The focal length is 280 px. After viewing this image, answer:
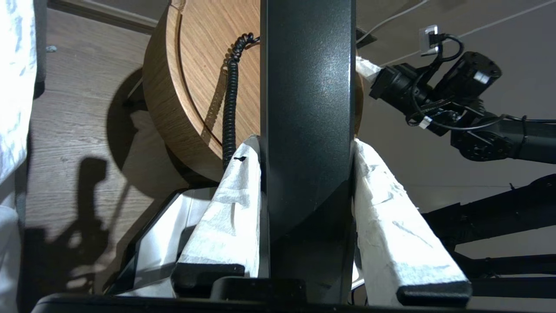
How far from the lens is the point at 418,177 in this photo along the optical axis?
3.266 feet

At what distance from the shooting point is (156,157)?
91.4 cm

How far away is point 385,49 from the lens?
1.092 metres

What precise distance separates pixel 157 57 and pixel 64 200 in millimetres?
610

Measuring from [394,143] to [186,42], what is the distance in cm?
90.5

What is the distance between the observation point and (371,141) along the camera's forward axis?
1.175 metres

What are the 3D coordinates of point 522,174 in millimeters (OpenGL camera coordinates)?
(659, -35, -758)

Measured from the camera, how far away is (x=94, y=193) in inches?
31.74

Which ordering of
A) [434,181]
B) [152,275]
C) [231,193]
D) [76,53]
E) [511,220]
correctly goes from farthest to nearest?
[434,181] → [76,53] → [152,275] → [511,220] → [231,193]

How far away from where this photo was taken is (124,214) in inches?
33.63

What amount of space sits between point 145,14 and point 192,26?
1.787 feet

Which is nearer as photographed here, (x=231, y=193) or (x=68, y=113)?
(x=231, y=193)

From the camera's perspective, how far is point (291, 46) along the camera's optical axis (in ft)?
0.291

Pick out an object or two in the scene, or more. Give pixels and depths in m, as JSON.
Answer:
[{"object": "phone handset", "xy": [308, 108], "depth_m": 0.091}]

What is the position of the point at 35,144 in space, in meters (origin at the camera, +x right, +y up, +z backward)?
(-0.635, 0.046, -0.724)

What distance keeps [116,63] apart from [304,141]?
37.30 inches

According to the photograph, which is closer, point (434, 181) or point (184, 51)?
point (184, 51)

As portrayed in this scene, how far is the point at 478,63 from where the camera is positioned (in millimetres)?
398
